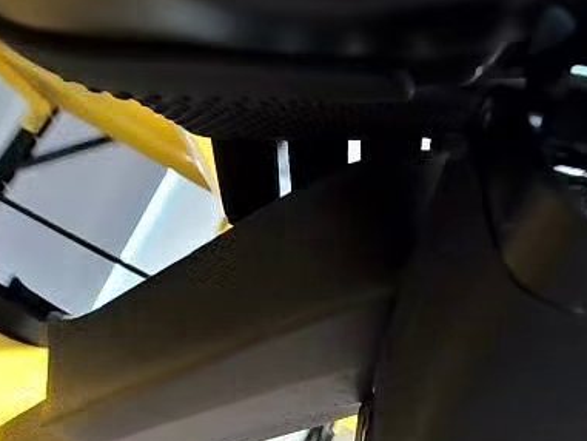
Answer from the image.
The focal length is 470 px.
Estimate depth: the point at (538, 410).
6.6 centimeters
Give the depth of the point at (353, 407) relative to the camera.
10.6 centimeters
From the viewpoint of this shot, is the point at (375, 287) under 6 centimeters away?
nope
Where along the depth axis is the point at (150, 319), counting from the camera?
11.9 centimeters
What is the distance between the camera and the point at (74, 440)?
14.2 centimeters
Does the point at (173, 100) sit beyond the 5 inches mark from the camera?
nope
